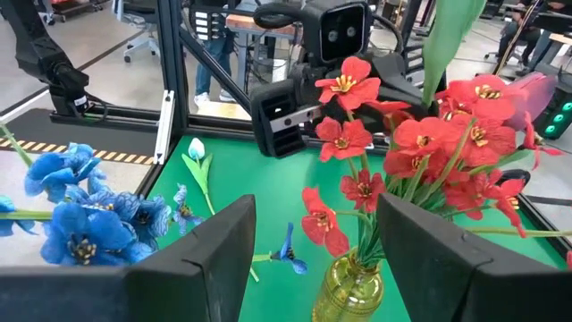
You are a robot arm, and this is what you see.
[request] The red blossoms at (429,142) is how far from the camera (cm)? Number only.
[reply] 15.7
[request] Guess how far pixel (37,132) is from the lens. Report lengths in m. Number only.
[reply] 0.599
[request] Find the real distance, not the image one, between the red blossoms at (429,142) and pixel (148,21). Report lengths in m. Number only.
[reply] 3.640
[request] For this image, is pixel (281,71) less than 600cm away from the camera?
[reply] yes
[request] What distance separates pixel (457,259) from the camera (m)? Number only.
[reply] 0.062
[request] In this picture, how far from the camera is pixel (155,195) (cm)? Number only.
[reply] 50.2
